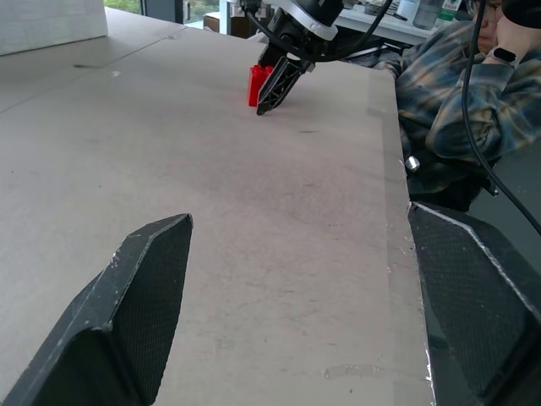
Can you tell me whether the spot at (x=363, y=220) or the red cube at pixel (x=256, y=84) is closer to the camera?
The nearer one is the spot at (x=363, y=220).

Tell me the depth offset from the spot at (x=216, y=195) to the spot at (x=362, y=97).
21.3 cm.

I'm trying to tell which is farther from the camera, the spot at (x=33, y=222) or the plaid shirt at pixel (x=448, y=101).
It would be the plaid shirt at pixel (x=448, y=101).

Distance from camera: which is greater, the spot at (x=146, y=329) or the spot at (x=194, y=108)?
It's the spot at (x=194, y=108).

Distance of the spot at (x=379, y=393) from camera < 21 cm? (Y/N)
Y

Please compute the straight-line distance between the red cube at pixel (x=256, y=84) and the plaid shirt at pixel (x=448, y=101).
I get 52.7 cm.

